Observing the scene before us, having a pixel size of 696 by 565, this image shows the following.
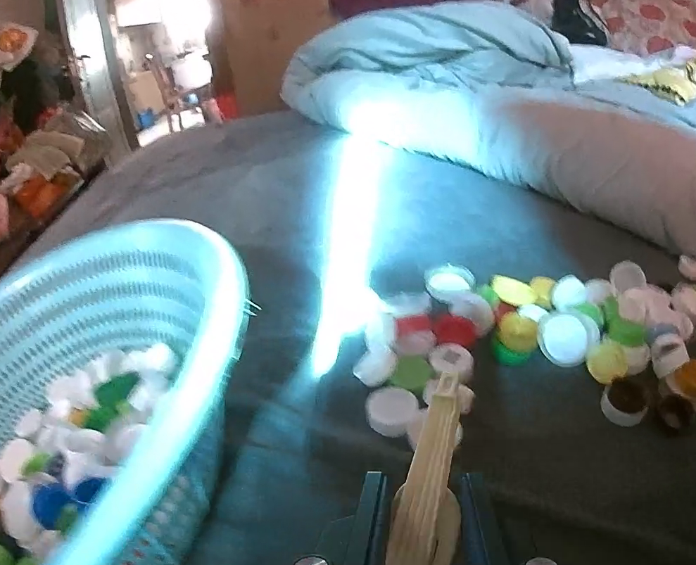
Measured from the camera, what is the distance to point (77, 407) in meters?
0.290

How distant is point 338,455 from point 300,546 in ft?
0.198

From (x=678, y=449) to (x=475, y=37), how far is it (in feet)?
2.926

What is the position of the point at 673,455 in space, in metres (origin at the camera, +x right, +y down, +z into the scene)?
(0.203, 0.101, 0.198)

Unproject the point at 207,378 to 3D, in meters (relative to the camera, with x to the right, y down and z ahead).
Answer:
(-0.052, 0.033, 0.149)

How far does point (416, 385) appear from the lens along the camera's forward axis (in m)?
0.264

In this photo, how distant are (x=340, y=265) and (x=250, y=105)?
1384 millimetres

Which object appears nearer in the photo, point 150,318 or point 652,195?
point 150,318

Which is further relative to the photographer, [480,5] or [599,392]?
[480,5]

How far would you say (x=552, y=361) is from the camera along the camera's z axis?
27.9 centimetres

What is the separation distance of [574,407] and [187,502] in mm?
237

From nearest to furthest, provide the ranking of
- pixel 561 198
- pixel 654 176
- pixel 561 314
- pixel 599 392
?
pixel 599 392, pixel 561 314, pixel 654 176, pixel 561 198

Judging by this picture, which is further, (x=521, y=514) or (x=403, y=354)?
(x=403, y=354)

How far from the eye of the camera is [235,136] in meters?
0.962

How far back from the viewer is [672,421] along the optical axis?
8.52 inches

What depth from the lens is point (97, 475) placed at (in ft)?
0.690

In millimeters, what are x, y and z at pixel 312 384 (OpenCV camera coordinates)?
(-25, 69, 289)

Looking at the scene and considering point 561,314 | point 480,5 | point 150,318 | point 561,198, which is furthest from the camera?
point 480,5

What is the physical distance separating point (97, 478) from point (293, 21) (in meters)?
1.613

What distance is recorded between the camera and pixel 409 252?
0.427 m

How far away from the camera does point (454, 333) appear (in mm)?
300

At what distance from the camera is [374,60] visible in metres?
0.853

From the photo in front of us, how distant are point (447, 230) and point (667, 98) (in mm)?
657
